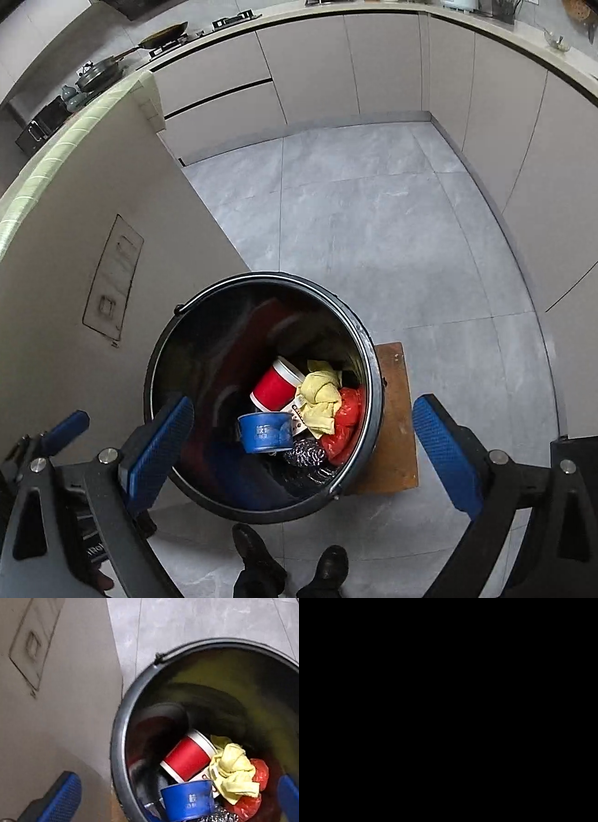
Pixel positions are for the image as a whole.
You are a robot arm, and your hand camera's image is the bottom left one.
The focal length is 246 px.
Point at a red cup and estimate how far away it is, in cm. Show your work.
Location: (187, 757)
Edges: (170, 776), (207, 739)
Size in the image = √((207 − 170)² + (776 − 739)²) = 52 px
True size ≈ 8.7 cm
Distance = focal length × true size / size in the image = 246 × 8.7 / 52 = 41.2 cm
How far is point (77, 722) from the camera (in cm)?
42.2
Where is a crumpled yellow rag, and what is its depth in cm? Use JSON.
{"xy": [235, 771], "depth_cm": 38.1}
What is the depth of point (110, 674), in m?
0.728
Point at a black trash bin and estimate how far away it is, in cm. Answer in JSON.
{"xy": [120, 753], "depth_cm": 21.0}
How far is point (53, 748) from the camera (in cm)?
31.1
